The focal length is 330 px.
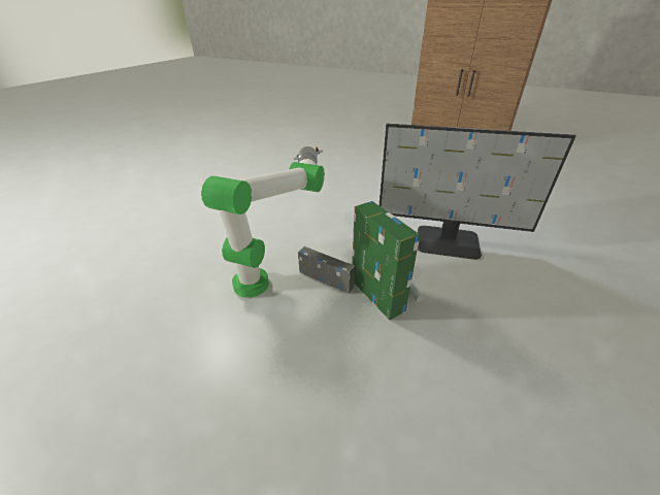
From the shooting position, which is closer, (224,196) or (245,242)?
(224,196)

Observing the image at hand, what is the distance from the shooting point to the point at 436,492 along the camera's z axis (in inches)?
24.12

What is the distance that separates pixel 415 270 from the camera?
1104 millimetres

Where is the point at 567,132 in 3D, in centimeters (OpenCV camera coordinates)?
(155.4, -75.2, 216.9)

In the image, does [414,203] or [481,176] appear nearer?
[481,176]

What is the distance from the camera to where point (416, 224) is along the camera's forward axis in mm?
1326

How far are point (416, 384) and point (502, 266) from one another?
0.56 m

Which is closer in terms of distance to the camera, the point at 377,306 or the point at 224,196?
the point at 224,196

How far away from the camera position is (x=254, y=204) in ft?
4.81

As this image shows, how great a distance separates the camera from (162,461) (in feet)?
2.16

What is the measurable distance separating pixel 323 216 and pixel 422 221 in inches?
15.92

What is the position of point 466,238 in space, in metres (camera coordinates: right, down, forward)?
(0.505, -0.032, 1.227)

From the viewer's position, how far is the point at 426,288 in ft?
3.40

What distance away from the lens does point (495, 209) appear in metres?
1.10

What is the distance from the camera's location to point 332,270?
1004mm

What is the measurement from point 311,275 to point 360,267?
0.17 metres

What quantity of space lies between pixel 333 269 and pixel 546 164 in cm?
70.3
